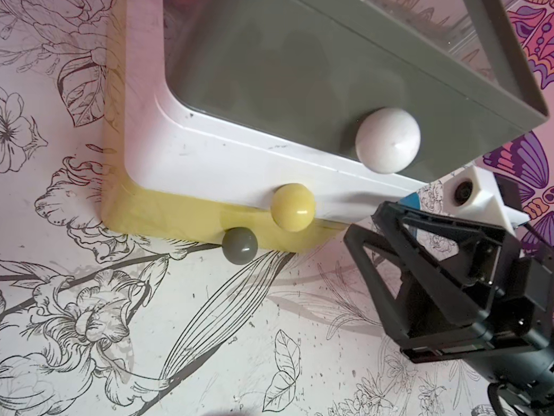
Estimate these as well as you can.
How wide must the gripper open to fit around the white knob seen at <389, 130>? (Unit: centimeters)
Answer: roughly 3 cm
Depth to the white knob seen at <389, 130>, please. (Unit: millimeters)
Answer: roughly 172 mm
